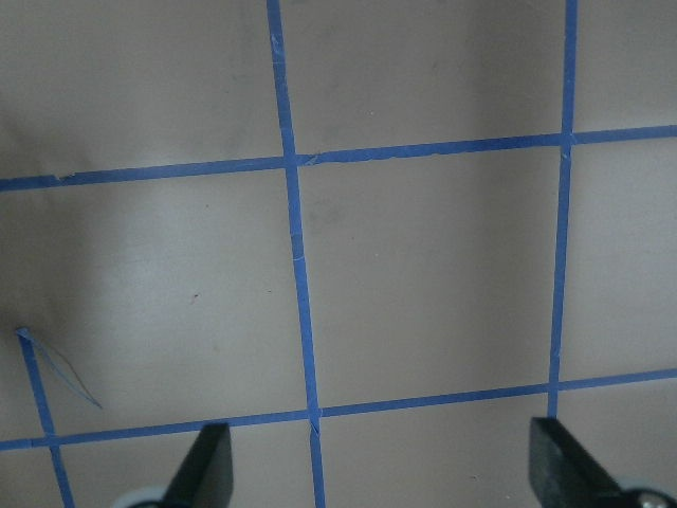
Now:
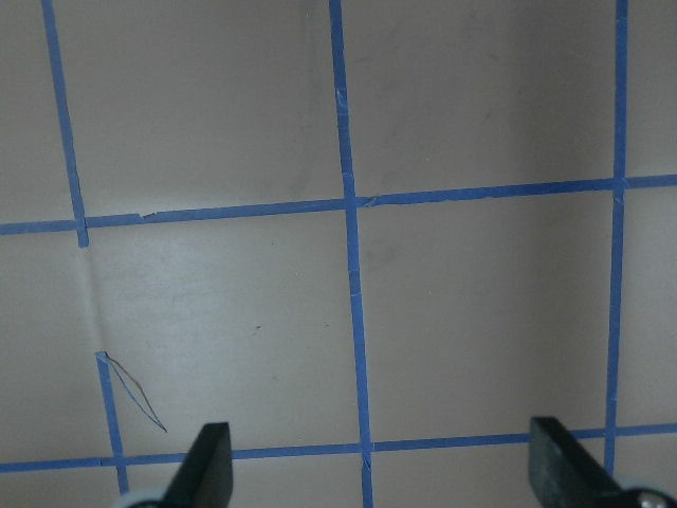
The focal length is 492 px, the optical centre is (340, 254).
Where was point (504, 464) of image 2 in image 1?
[451, 422]
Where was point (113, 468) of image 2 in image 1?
[46, 448]
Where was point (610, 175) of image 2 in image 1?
[558, 130]
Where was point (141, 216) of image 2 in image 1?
[57, 178]
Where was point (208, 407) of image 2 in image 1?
[146, 382]
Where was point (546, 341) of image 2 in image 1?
[492, 300]
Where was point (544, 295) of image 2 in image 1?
[491, 255]
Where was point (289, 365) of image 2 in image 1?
[231, 334]
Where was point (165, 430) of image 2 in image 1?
[100, 406]
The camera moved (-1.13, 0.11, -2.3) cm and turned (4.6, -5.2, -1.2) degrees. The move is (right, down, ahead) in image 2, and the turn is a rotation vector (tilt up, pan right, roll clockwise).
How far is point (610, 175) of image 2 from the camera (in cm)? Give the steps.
Same point in image 1: (558, 130)
Lens distortion: small
With the camera's turn undone = (558, 130) rotated by (-4.6, 5.2, 1.2) degrees = (612, 172)
Parallax in y = 172 - 175 = -3 px, too small to triangulate
Depth ~ 43.2 cm
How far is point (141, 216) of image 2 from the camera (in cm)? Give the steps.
Same point in image 1: (57, 178)
Lens distortion: small
With the camera's turn undone = (57, 178) rotated by (-4.6, 5.2, 1.2) degrees = (117, 215)
Parallax in x = 117 - 141 = -24 px
Pixels from centre = 117 - 340 = -223 px
Depth = (focal length * move right - pixels from centre * move ahead) / parallax = (492 * (-1.13) - (-223) * (-2.3)) / (-24) = (-555.96 - 512.9) / (-24) = -1068.86 / (-24) = 44.5 cm
